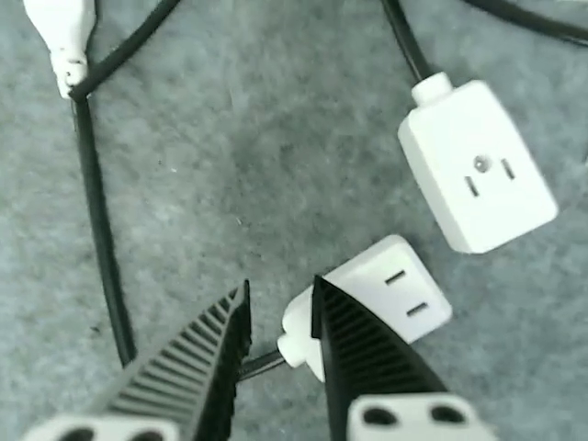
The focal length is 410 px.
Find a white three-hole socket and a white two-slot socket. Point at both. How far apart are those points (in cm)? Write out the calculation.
White three-hole socket: pixel (478, 175), depth ≈ 12.7 cm
White two-slot socket: pixel (390, 294), depth ≈ 12.9 cm
Difference in the image plane ≈ 4.5 cm
Depth difference = 12.9 − 12.7 = 0.2 cm
Total distance = √(difference in the image plane² + depth difference²) = √(4.5² + 0.2²) = 4.5 cm
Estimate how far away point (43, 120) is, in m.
0.145
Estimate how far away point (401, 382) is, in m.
0.084
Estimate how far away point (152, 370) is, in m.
0.087
